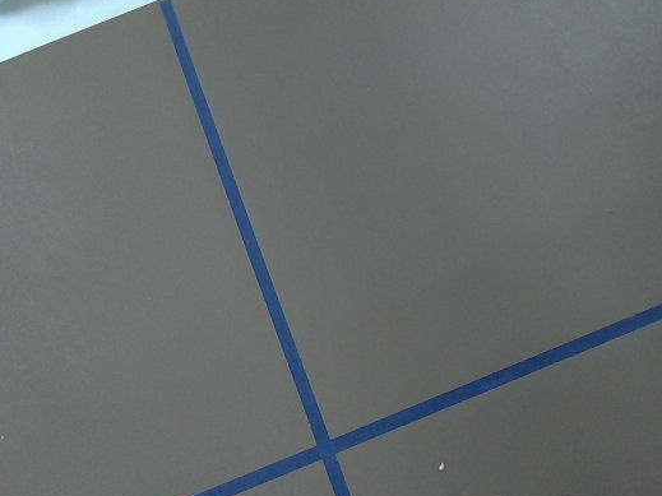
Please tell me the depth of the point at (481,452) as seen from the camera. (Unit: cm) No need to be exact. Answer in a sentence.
Measured from the camera, the point at (481,452) is 39 centimetres away.
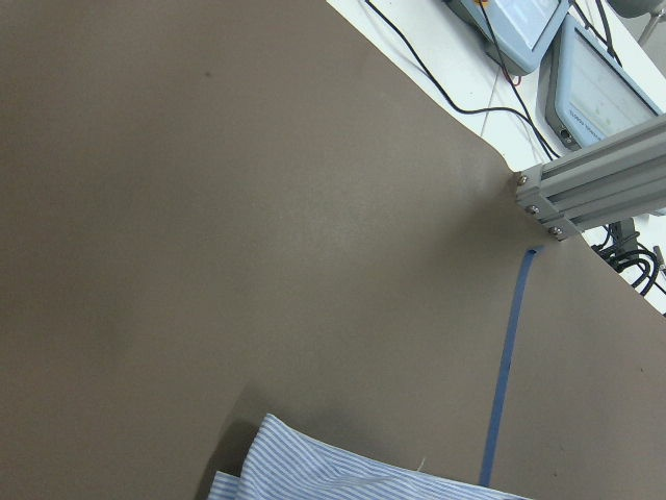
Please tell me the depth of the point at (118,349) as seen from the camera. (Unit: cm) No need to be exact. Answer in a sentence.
Measured from the camera, the point at (118,349) is 21 centimetres away.
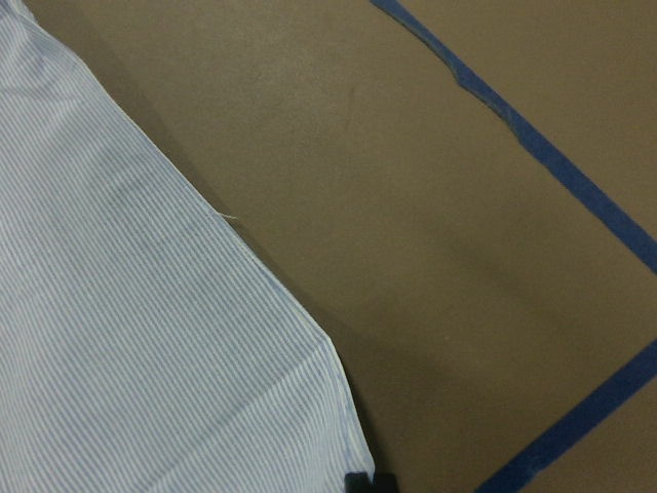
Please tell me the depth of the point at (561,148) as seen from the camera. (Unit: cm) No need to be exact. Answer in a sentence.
Measured from the camera, the point at (561,148) is 21 centimetres away.
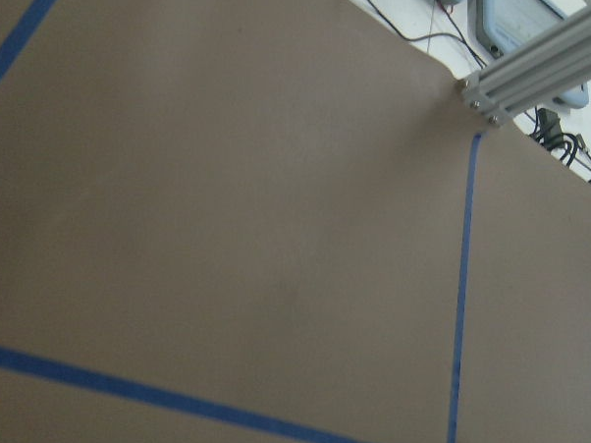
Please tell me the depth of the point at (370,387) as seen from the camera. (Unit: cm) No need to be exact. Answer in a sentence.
Measured from the camera, the point at (370,387) is 33 centimetres away.
